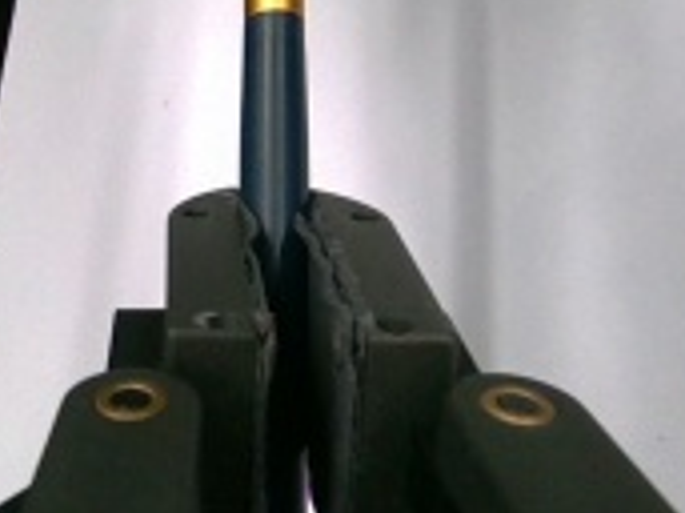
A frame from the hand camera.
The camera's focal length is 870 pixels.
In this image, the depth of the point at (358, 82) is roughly 21.9 centimetres.
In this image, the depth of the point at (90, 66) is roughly 21.8 centimetres.
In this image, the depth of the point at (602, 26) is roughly 22.5 centimetres.
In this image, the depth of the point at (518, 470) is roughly 6.5 centimetres.
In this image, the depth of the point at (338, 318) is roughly 8.1 centimetres.
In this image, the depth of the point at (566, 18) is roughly 22.6 centimetres.
